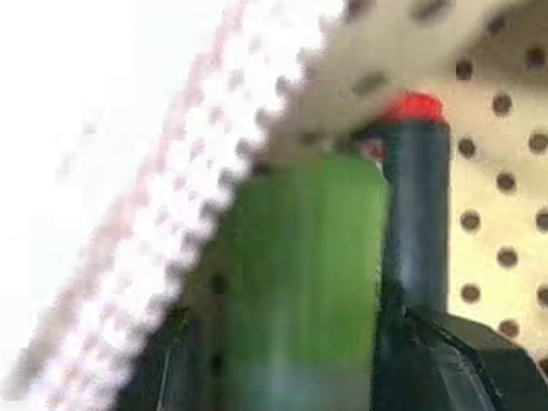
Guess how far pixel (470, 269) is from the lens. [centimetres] 11.0cm
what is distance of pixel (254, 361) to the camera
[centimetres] 8.9cm
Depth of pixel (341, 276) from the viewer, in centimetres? 8.8cm
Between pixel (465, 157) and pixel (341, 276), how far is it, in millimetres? 38mm
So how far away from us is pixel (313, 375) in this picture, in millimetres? 88mm
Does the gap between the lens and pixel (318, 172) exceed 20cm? nope
